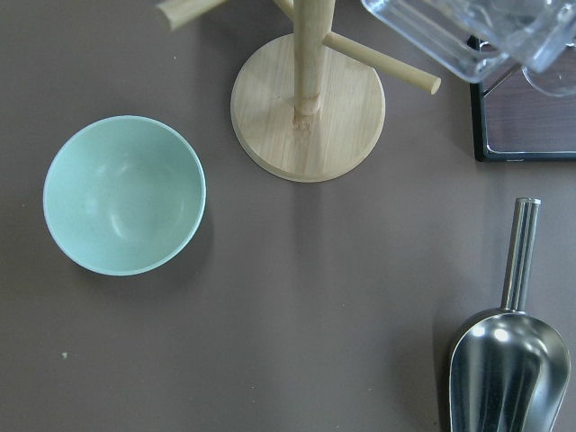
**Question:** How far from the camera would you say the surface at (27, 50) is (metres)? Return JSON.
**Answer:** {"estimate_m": 0.422}

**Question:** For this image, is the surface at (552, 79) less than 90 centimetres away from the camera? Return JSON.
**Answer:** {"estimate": true}

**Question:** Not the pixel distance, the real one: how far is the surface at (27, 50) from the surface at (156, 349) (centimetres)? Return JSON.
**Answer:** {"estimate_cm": 32.8}

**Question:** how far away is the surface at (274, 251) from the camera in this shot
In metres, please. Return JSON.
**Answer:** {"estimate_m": 0.393}

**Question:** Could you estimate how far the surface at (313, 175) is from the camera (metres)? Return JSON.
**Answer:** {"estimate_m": 0.394}

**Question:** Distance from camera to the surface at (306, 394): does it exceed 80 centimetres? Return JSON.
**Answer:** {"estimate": false}

